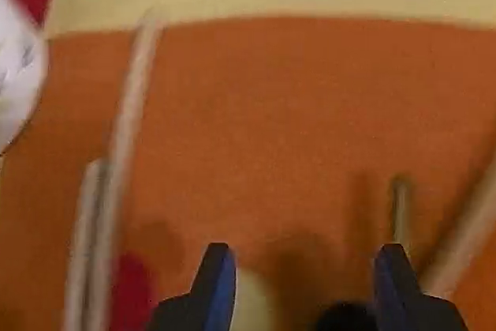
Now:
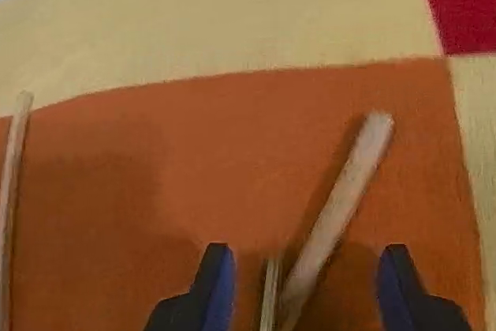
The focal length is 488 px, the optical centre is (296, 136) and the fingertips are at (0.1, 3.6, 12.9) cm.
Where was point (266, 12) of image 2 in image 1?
out of view
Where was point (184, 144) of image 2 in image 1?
[344, 77]
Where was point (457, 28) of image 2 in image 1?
out of view
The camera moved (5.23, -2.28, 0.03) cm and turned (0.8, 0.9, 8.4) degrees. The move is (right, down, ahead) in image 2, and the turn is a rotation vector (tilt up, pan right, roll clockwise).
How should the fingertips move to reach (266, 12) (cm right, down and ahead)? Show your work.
In image 1: out of view, so can't triangulate
Estimated depth: about 17.7 cm
Right of the camera = (x - centre x) * depth / focal length = (266 - 296) * 17.7 / 488 = -1.1 cm
Down from the camera = (y - centre y) * depth / focal length = (12 - 136) * 17.7 / 488 = -4.5 cm
Offset = (right, down, depth) - fingertips = (-1.1, -4.5, 17.7) - (0.1, 3.6, 12.9) = (-1.2, -8.1, 4.8) cm
If I closed now, would that point be between the fingertips? no
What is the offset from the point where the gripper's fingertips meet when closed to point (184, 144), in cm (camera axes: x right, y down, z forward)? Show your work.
In image 1: (344, 77)
Lens distortion: small
Without the rotation = (344, 77) rotated by (-0.8, -0.9, -8.4) degrees = (328, 78)
Parallax in x = 328 - 184 = 144 px
Pixels from centre = 328 - 296 = 32 px
Depth = (focal length * move right - pixels from centre * move ahead) / parallax = (488 * 5.23 - 32 * 0.03) / 144 = (2552.24 - 0.96) / 144 = 2551.28 / 144 = 17.7 cm
Right of the camera = (x - centre x) * depth / focal length = (184 - 296) * 17.7 / 488 = -4.1 cm
Down from the camera = (y - centre y) * depth / focal length = (144 - 136) * 17.7 / 488 = 0.3 cm
Offset = (right, down, depth) - fingertips = (-4.1, 0.3, 17.7) - (0.1, 3.6, 12.9) = (-4.2, -3.3, 4.8) cm
If I closed now, would that point be between the fingertips? no
